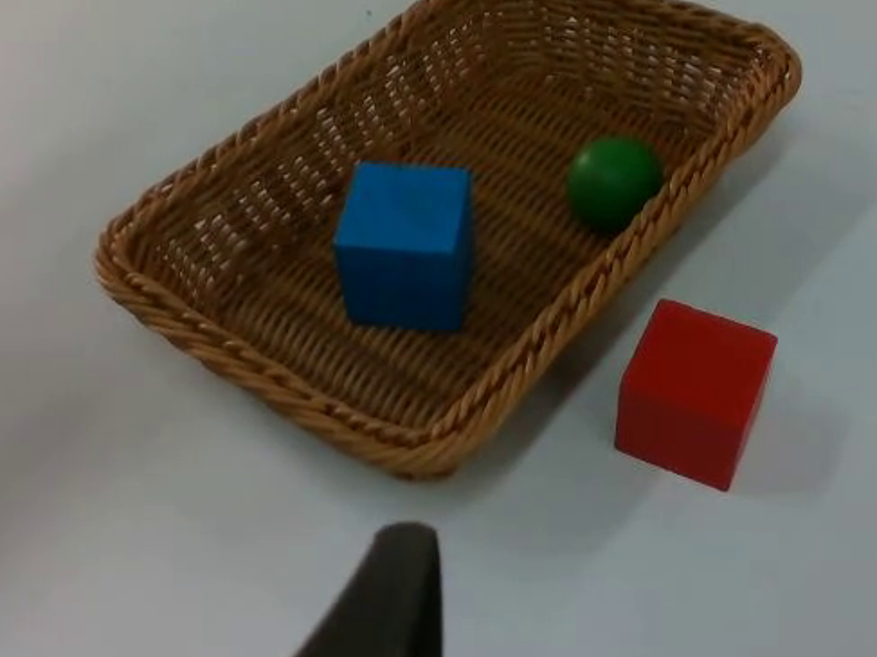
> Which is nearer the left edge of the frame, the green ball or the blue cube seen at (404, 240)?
the blue cube
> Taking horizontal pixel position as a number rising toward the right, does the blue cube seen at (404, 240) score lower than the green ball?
yes
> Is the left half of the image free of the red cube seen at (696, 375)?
yes
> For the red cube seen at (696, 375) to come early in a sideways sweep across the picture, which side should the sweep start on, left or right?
right
